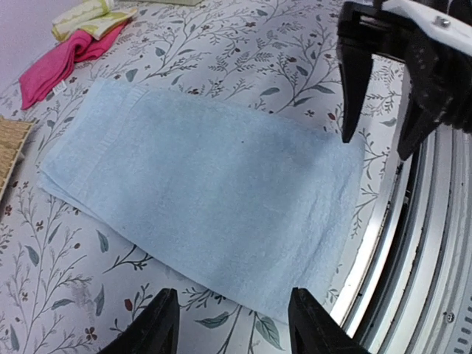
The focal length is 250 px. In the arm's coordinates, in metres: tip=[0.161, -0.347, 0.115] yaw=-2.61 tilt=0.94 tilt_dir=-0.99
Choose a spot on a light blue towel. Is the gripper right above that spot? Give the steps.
Light blue towel: pixel (238, 195)
Going straight down, the gripper lands at: (243, 299)
Offset right in the picture ≈ -0.004 m
Offset up in the picture ≈ 0.090 m
Picture right, in the arm's axes = (cos(yaw), sin(yaw)) = (cos(-2.61), sin(-2.61)) = (-0.862, -0.507)
Picture up, in the arm's axes = (-sin(yaw), cos(yaw)) = (0.507, -0.862)
Move = offset right · picture right + offset up · picture up = -0.004 · (-0.862, -0.507) + 0.090 · (0.507, -0.862) = (0.049, -0.076) m
Goal = tip + move = (0.161, -0.347) + (0.049, -0.076) = (0.210, -0.423) m
Distance to move = √(0.049² + (-0.076)²) = 0.090 m
Lined up (within 0.02 m)? 0.090 ≥ 0.02, so no
